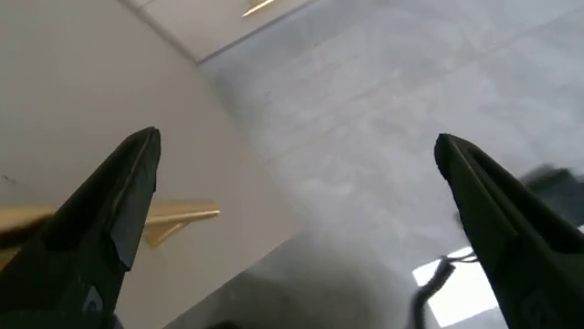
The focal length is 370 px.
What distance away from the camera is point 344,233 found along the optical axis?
752 mm

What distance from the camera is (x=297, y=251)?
762 mm

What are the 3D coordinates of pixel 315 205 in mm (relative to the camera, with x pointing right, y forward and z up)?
(48, 765, -86)

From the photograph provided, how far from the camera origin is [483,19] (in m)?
0.753

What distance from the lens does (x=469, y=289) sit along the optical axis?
70.3 cm

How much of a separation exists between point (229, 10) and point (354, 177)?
40.6 cm

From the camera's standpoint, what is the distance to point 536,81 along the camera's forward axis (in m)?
0.721

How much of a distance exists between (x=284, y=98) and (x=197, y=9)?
0.328m

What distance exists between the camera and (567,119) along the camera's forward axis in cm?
70.2

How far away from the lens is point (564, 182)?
694mm

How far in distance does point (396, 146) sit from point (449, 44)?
0.791 ft

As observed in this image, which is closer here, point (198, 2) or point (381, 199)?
point (198, 2)

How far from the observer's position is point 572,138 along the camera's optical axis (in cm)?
69.7

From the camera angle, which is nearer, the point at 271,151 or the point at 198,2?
the point at 198,2

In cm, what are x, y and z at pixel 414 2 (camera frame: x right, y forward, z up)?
(25.9, 77.7, 34.5)

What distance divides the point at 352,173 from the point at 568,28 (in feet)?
1.665

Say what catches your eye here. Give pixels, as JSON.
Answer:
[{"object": "door", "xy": [30, 64]}]
